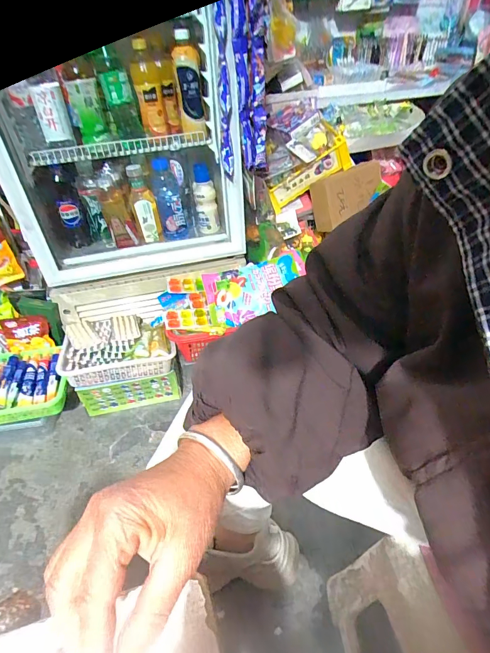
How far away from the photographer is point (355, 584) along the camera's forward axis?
1.729 ft

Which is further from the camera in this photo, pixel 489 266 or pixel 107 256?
pixel 107 256

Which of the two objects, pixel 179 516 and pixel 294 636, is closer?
pixel 179 516

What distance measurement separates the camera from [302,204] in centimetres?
117.2

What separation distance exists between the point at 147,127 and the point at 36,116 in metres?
0.226

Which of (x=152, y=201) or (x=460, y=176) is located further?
(x=152, y=201)

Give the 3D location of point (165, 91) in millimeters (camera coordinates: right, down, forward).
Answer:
(-179, -528, 821)

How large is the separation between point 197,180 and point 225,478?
885mm

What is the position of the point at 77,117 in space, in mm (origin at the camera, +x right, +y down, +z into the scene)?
(-358, -447, 781)

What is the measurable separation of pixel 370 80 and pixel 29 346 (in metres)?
1.396

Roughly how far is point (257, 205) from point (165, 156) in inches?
9.95

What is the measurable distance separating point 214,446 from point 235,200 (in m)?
0.777

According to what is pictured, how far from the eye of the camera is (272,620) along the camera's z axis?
61.7 cm

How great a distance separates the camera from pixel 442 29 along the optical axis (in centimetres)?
145.5

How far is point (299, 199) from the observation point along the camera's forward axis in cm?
116.6

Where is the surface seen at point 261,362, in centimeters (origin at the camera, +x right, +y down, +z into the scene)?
(1.2, 2.7, 27.8)

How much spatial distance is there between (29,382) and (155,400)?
0.974ft

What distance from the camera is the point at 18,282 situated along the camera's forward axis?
3.119 ft

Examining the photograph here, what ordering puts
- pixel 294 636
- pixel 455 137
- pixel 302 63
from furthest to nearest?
pixel 302 63
pixel 294 636
pixel 455 137

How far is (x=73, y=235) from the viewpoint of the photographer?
94.3 cm

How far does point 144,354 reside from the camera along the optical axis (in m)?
0.875

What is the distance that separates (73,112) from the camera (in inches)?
30.37

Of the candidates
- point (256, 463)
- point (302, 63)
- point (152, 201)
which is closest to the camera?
point (256, 463)
